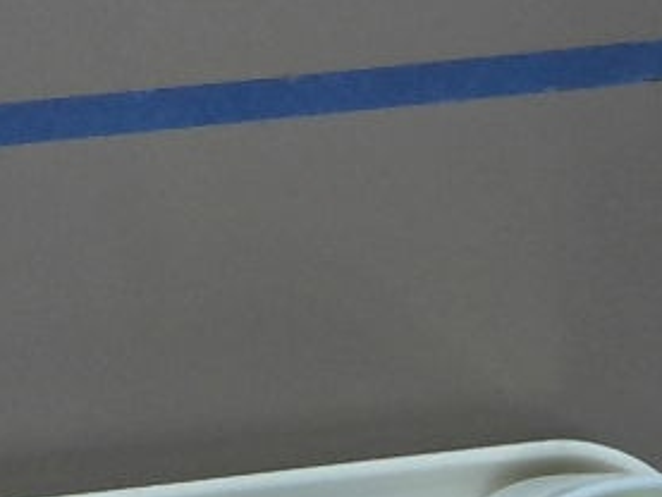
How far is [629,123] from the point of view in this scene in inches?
9.98

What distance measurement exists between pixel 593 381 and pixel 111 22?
137 mm

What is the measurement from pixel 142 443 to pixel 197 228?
1.92 inches

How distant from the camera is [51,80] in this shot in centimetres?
25.7

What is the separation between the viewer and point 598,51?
0.255 metres

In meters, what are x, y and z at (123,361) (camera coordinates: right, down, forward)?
(-0.046, 0.025, 0.251)

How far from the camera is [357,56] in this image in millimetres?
256

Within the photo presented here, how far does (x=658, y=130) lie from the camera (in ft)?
0.831

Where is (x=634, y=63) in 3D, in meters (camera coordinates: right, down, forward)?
(0.071, -0.043, 0.255)

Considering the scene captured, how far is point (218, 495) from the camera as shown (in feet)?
0.798

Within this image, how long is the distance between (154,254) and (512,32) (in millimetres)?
97

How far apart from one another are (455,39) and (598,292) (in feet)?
0.220

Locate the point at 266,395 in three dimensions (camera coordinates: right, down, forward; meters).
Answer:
(-0.014, 0.032, 0.250)

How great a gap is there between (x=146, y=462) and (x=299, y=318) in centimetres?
4.6

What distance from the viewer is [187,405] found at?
0.250 metres

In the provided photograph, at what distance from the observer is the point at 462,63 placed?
0.255 m

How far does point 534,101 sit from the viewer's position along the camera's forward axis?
0.254 meters

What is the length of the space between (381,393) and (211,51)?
0.087 m
